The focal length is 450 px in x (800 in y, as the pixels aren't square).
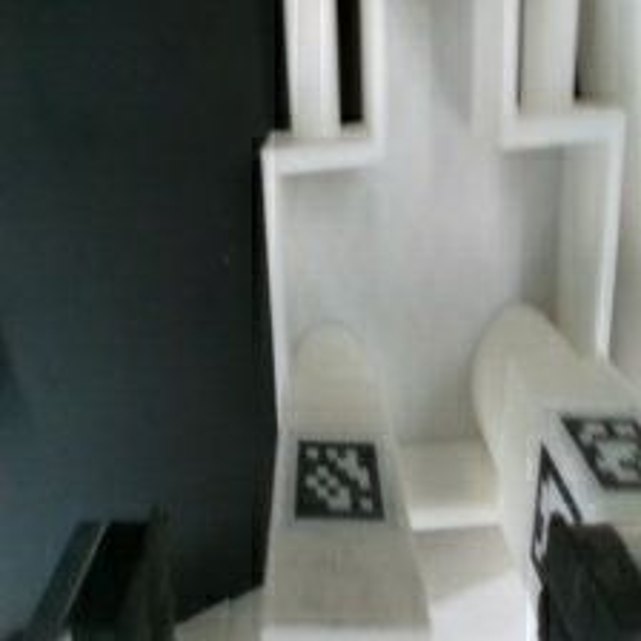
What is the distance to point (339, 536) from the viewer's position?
0.101m

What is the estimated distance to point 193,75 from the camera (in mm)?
150

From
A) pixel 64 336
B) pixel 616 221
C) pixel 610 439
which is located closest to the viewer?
pixel 610 439

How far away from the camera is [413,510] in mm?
159

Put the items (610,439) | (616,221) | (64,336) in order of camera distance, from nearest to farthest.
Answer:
(610,439) < (616,221) < (64,336)

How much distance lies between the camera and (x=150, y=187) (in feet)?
0.512

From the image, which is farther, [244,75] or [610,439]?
[244,75]

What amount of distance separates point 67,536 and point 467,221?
168mm

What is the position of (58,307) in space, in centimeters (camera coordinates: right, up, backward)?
(-9.6, 0.2, -16.3)

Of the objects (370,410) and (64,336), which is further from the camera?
(64,336)

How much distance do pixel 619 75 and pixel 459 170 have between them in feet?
0.164

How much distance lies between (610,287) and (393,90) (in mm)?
80

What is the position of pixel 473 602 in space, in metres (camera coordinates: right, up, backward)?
(0.051, -0.055, -0.155)

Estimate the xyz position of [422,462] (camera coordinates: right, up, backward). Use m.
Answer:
(0.037, -0.031, -0.171)

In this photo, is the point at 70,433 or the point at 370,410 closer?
the point at 370,410

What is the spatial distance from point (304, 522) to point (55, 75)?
11.9 centimetres

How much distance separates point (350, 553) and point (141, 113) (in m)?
0.109

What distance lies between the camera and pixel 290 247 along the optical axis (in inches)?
6.32

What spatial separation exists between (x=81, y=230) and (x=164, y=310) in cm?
3.1

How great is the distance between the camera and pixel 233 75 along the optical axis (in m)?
0.150

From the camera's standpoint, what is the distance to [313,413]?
0.424 feet

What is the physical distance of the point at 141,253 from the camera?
0.525ft

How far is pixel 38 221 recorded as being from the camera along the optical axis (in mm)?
157
